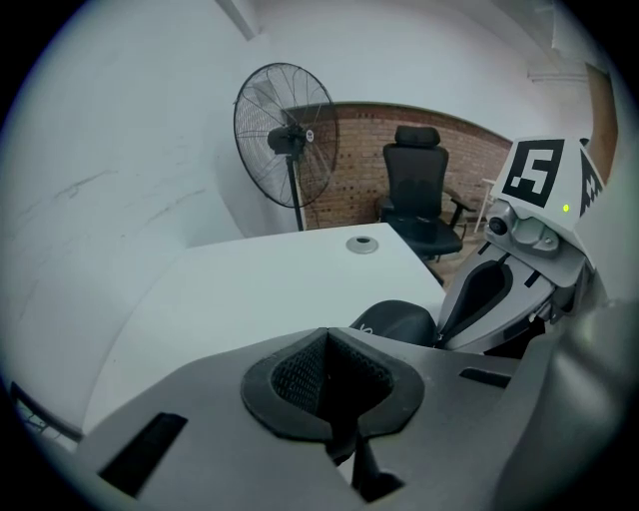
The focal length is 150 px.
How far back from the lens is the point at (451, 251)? 31.0 inches.
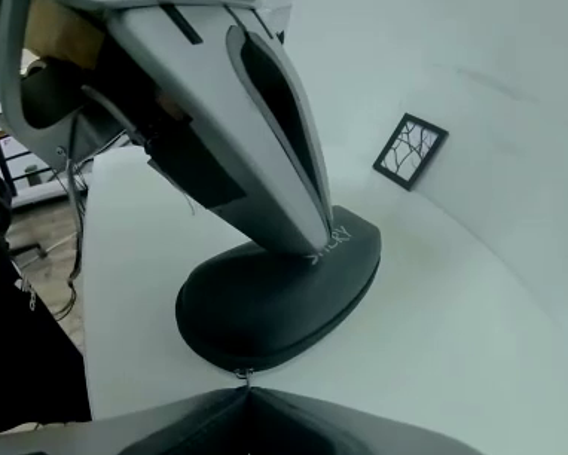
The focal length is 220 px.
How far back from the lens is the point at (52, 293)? 34.4 inches.
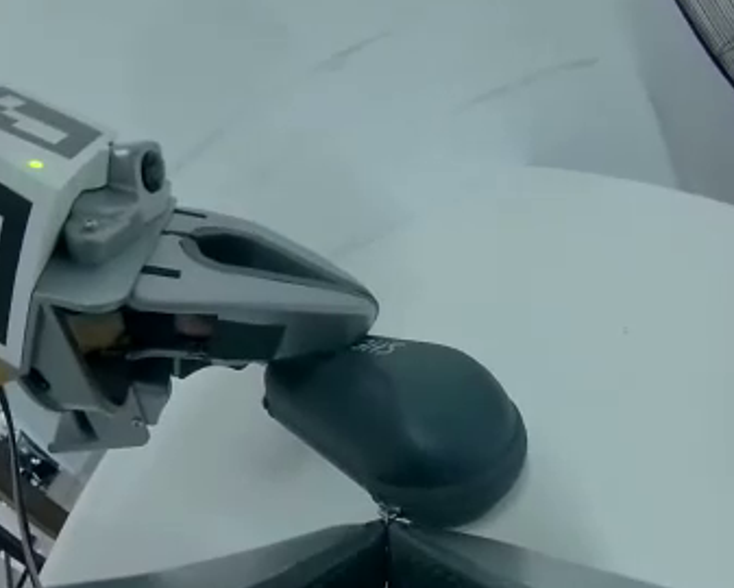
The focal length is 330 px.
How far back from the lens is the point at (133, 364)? 4.9 inches.
